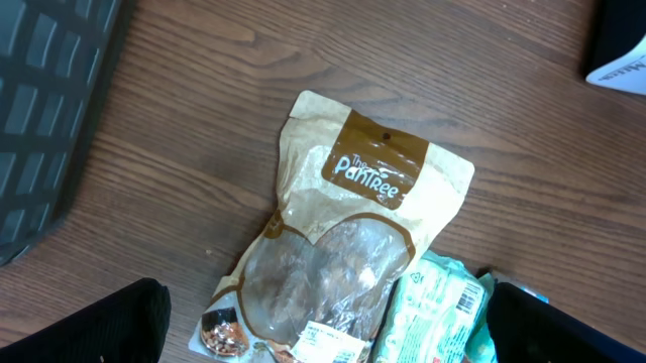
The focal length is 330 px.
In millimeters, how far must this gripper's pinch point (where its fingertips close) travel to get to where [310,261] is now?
147

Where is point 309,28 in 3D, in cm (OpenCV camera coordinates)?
(-1.2, -12.7, 27.1)

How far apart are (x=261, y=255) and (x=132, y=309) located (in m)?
0.167

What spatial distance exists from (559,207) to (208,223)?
313 mm

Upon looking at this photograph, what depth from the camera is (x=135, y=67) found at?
0.262 m

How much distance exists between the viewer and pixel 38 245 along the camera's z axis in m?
0.264

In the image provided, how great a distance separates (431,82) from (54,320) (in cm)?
37.4

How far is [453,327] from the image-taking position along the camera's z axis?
0.270m

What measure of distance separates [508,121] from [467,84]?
5.0cm

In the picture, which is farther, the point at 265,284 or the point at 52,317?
the point at 52,317

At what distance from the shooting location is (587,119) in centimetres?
29.4

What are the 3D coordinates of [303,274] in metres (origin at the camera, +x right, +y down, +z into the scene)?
(-0.015, 0.068, 0.240)

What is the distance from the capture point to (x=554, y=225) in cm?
29.8

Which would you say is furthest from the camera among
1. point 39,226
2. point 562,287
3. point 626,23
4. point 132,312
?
point 562,287

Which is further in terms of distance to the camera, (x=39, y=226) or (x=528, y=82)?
(x=528, y=82)

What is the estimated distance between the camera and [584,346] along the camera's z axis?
0.202ft

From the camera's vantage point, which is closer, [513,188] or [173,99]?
[173,99]

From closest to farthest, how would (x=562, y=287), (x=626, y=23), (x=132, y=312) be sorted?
(x=132, y=312) < (x=626, y=23) < (x=562, y=287)

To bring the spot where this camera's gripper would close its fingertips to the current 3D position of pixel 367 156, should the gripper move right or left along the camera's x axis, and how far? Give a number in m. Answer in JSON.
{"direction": "right", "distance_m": 0.034}

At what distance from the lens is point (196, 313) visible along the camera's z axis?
0.277 m

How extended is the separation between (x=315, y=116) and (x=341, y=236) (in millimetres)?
97

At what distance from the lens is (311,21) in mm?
270

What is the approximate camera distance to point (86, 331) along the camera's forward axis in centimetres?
6.7

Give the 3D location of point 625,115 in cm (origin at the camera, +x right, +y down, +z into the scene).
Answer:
(27.5, -6.1, 29.6)

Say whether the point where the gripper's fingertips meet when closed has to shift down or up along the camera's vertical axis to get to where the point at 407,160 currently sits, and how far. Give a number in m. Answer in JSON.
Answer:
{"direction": "up", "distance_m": 0.050}

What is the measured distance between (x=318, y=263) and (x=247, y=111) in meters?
0.135

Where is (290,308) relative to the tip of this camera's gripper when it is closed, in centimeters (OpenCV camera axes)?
(-2.4, 5.9, 14.7)
